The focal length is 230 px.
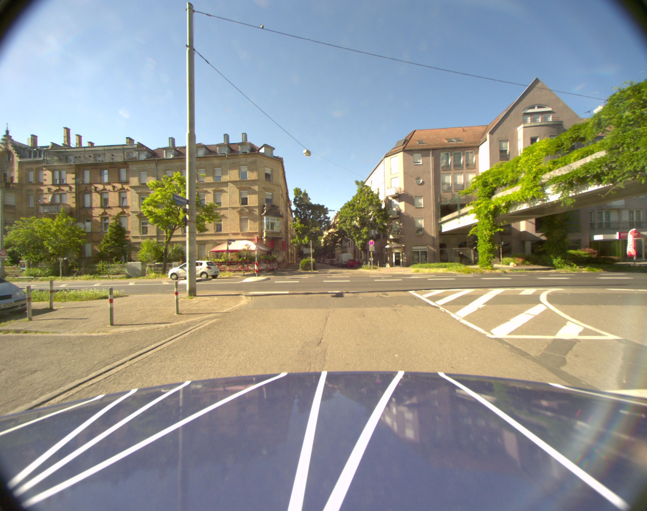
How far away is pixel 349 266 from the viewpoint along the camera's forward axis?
35.1m

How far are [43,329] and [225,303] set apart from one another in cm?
424

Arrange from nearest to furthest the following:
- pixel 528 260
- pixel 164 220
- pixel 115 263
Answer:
1. pixel 164 220
2. pixel 528 260
3. pixel 115 263

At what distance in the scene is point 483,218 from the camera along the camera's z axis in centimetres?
1946

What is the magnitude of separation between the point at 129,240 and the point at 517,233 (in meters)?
49.2

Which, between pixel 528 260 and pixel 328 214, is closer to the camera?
pixel 528 260

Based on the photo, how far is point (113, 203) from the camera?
32615 millimetres

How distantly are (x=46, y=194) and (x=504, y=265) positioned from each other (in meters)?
62.2

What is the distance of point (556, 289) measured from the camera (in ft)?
29.9

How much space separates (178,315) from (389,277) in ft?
43.1

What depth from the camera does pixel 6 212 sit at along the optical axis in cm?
3258

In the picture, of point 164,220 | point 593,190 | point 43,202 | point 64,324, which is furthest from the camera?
point 43,202

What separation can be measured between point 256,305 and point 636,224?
4478 cm

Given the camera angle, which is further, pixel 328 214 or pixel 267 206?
pixel 328 214

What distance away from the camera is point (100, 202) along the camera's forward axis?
32.8 metres

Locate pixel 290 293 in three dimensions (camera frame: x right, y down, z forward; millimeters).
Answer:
(-1456, 1528, 9738)

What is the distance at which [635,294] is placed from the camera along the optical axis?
821 cm

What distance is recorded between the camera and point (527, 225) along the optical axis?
2576 cm

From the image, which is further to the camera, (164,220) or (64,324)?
(164,220)

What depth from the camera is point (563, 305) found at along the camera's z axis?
21.6ft

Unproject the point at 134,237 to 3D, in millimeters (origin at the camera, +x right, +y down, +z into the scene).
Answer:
(-27003, -2892, 32228)

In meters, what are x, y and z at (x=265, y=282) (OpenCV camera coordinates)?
(-3.72, 1.56, 14.28)

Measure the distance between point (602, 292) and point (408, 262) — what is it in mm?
20788
